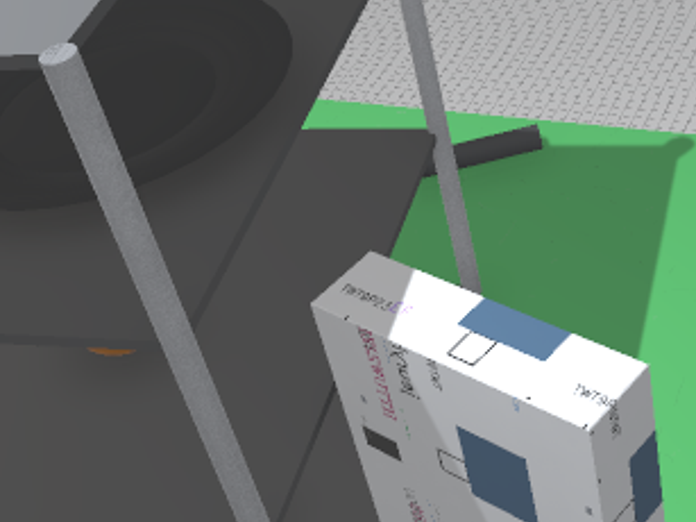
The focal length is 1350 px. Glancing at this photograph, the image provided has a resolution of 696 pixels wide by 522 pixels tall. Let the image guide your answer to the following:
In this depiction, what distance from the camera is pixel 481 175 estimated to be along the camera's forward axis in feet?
4.32

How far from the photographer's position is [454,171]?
3.614 ft

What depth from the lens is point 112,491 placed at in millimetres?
850

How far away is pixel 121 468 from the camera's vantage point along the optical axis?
2.835ft

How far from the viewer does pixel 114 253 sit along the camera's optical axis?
0.75 metres

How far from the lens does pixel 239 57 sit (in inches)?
34.30

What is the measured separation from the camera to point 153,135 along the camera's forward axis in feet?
2.73

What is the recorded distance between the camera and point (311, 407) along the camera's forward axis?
0.87m

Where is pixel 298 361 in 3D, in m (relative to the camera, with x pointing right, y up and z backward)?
(-0.033, -0.067, -0.905)

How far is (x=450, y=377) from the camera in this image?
0.74 metres
